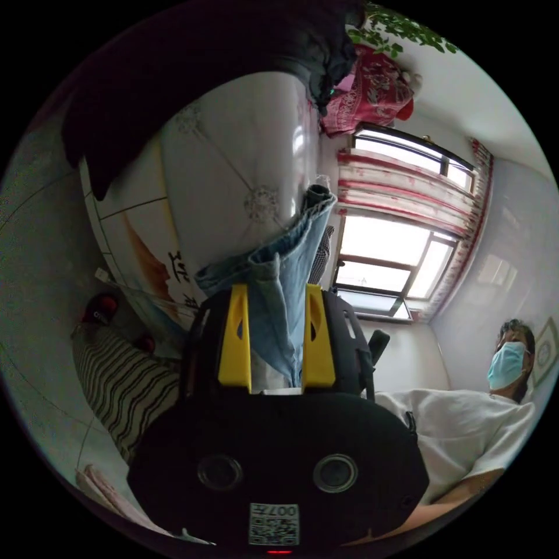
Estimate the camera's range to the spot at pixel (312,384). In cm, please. About 6 centimeters
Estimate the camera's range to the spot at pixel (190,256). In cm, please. About 19 centimeters
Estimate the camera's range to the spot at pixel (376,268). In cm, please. About 228 centimeters
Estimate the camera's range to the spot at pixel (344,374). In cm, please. About 6 centimeters
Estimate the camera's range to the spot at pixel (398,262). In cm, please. About 212 centimeters
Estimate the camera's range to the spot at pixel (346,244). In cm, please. About 212 centimeters
